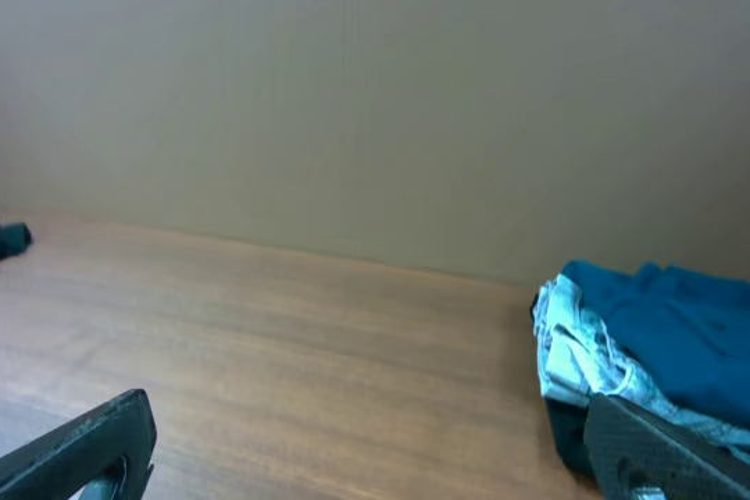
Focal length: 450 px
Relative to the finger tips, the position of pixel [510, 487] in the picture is lower.
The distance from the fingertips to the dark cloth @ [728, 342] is 14.5 inches.
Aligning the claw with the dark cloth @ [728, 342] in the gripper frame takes 10.5 inches right and 5.4 inches down.
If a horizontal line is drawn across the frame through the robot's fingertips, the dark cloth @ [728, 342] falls above it.
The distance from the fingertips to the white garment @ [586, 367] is 12.6 inches.
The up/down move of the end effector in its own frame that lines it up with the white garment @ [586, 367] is 6.5 inches down.
